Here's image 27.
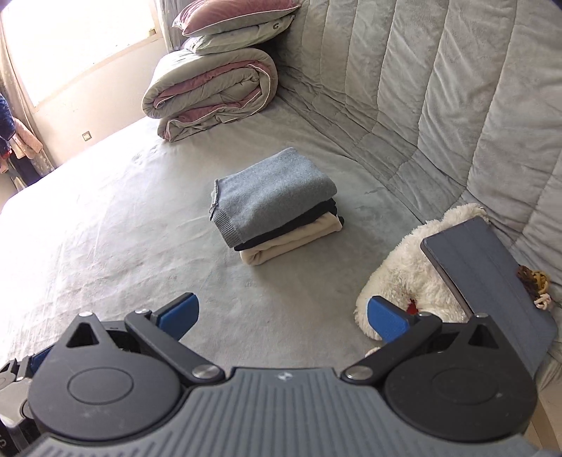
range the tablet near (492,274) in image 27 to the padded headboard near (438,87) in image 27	31.7 cm.
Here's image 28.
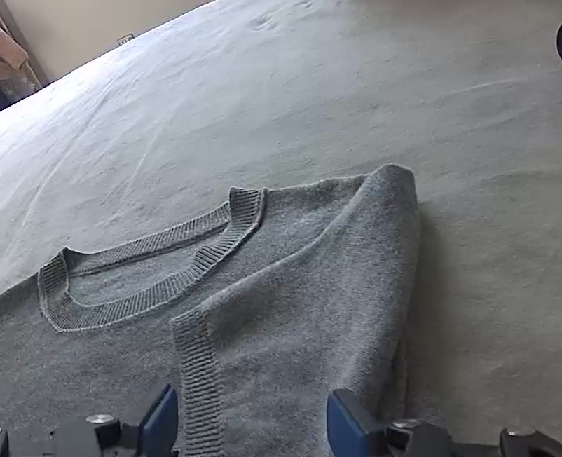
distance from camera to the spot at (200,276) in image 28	29.8 cm.
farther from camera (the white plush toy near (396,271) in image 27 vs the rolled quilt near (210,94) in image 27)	The rolled quilt.
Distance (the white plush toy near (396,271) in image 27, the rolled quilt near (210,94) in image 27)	82.7 cm.
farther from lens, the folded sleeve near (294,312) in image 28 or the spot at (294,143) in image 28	The spot at (294,143) in image 28.
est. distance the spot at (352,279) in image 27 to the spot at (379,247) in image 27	7.7 cm.
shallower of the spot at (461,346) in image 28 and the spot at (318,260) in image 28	The spot at (461,346) in image 28.
